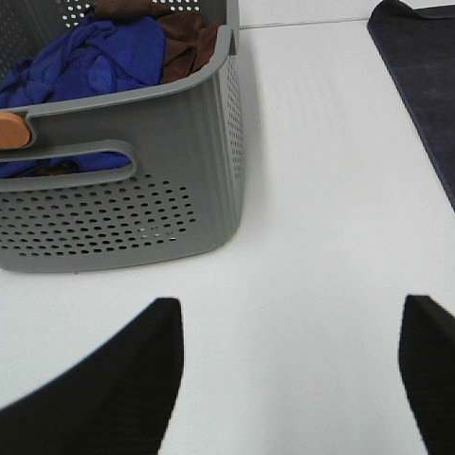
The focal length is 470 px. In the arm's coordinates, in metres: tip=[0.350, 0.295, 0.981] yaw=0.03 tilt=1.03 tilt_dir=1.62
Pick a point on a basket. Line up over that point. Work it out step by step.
Basket: pixel (132, 190)
Where the gripper would land: below the image
Gap right in the image: about -0.116 m
Gap up in the image: about 0.172 m
Image right, in the arm's axes = (cos(yaw), sin(yaw)) = (cos(0.03), sin(0.03)) = (1.000, 0.030)
Image up, in the arm's axes = (-sin(yaw), cos(yaw)) = (-0.030, 1.000)
Move = gap right * image right + gap up * image up = -0.116 * (1.000, 0.030) + 0.172 * (-0.030, 1.000) = (-0.121, 0.169) m
Goal = tip + move = (0.350, 0.295) + (-0.121, 0.169) = (0.229, 0.464) m
Distance to move = sqrt((-0.121)^2 + 0.169^2) = 0.208 m
Already lined up (within 0.02 m)? 0.208 >= 0.02, so no
